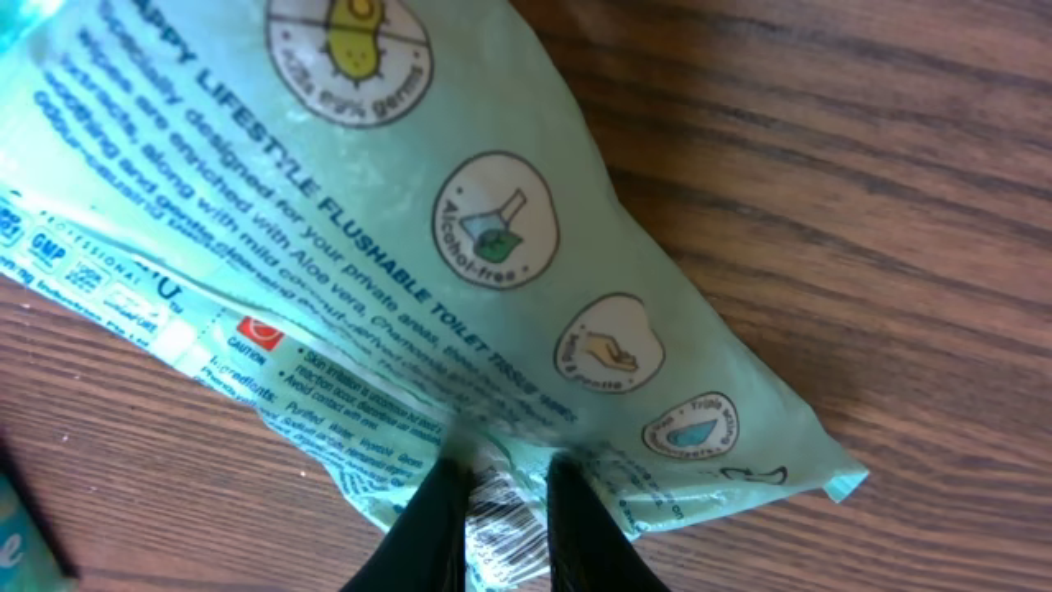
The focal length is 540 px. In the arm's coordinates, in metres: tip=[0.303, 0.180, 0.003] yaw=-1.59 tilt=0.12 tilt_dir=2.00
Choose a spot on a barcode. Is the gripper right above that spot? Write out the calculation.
Barcode: at (505, 527)
Spot straight below the gripper: (520, 489)
Offset right in the image ≈ -0.003 m
Offset up in the image ≈ -0.010 m
Image right, in the arm's axes = (cos(yaw), sin(yaw)) = (cos(-1.59), sin(-1.59)) = (-0.019, -1.000)
Image up, in the arm's axes = (-sin(yaw), cos(yaw)) = (1.000, -0.019)
Move = offset right · image right + offset up · image up = -0.003 · (-0.019, -1.000) + (-0.010) · (1.000, -0.019) = (-0.010, 0.003) m
Goal = tip + move = (0.303, 0.180) + (-0.010, 0.003) = (0.293, 0.183) m
Length of the move = √((-0.010)² + 0.003²) = 0.010 m
Lined up (within 0.02 m)? 0.010 < 0.02, so yes
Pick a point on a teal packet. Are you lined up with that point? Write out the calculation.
Teal packet: at (308, 194)
Spot straight below the gripper: (520, 489)
Offset right in the image ≈ -0.019 m
Offset up in the image ≈ 0.060 m
Image right, in the arm's axes = (cos(yaw), sin(yaw)) = (cos(-1.59), sin(-1.59)) = (-0.019, -1.000)
Image up, in the arm's axes = (-sin(yaw), cos(yaw)) = (1.000, -0.019)
Move = offset right · image right + offset up · image up = -0.019 · (-0.019, -1.000) + 0.060 · (1.000, -0.019) = (0.060, 0.018) m
Goal = tip + move = (0.303, 0.180) + (0.060, 0.018) = (0.363, 0.198) m
Length of the move = √(0.060² + 0.018²) = 0.063 m
Lined up (within 0.02 m)? 0.063 ≥ 0.02, so no
